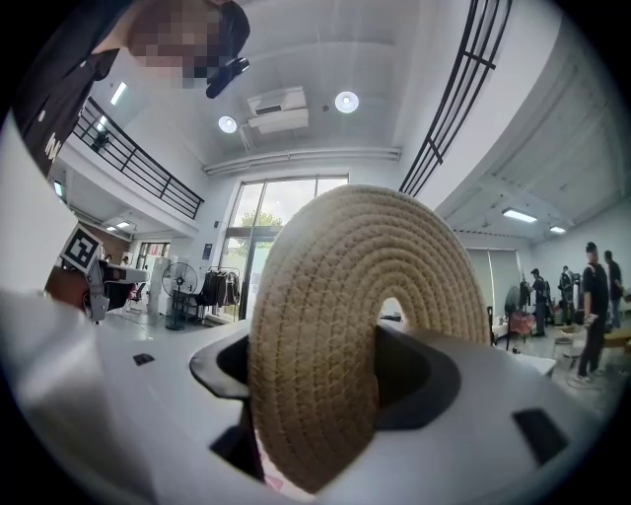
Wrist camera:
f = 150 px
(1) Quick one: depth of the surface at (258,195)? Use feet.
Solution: 14.0 feet or so.
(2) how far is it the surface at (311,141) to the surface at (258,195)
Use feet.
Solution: Roughly 7.6 feet in a straight line.
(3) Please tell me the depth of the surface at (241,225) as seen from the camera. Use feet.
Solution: The depth is 13.2 feet.
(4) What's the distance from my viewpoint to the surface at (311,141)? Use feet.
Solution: 13.0 feet from the camera.
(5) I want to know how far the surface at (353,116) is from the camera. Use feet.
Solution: I'd say 10.7 feet.
